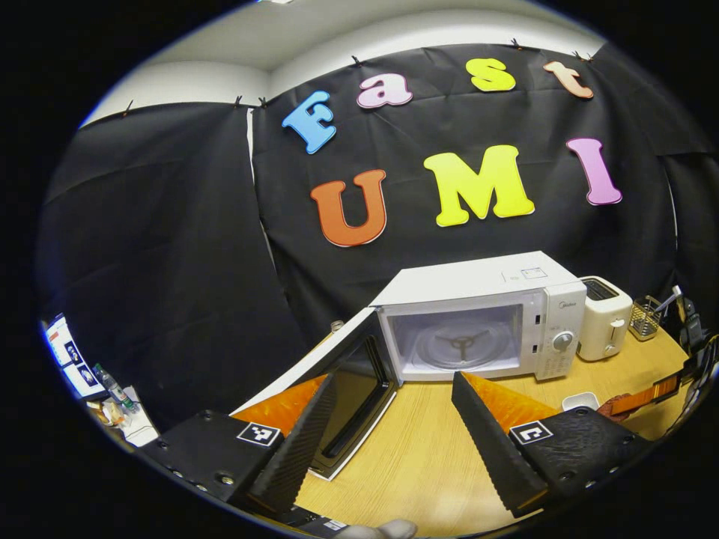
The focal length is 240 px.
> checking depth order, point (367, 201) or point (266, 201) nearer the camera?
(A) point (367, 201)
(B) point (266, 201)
A
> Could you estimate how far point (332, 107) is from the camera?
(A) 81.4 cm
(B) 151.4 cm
A
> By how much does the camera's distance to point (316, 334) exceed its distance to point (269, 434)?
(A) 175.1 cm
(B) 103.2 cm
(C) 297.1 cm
B
